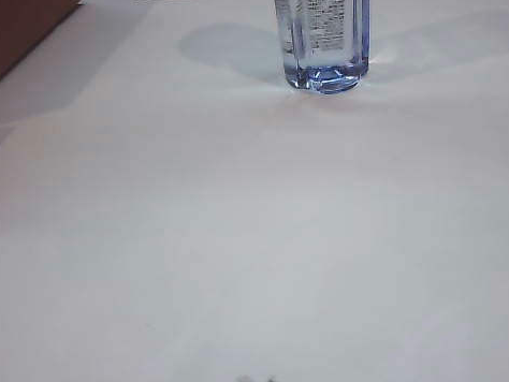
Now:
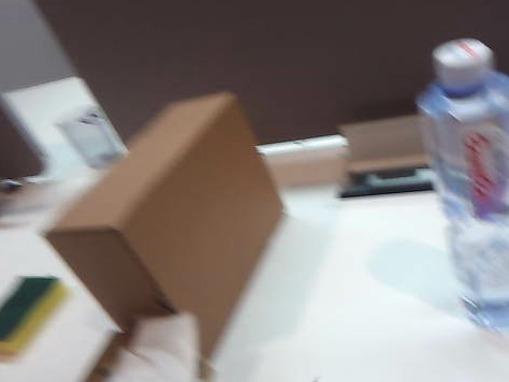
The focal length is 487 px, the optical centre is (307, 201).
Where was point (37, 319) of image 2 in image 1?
out of view
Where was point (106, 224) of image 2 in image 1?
out of view
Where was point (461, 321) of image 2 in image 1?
[281, 88]
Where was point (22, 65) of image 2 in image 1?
out of view
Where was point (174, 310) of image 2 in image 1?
out of view
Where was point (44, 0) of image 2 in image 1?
out of view
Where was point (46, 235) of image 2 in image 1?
out of view
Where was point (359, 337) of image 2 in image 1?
[154, 107]
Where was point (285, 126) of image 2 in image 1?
out of view
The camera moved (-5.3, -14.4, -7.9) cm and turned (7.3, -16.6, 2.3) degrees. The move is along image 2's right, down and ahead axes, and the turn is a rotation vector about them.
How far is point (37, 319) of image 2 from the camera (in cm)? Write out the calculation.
Match in image 1: out of view, so can't triangulate
Estimated depth: about 60.4 cm
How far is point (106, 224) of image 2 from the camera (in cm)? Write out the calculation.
Match in image 1: out of view, so can't triangulate
Estimated depth: about 39.1 cm
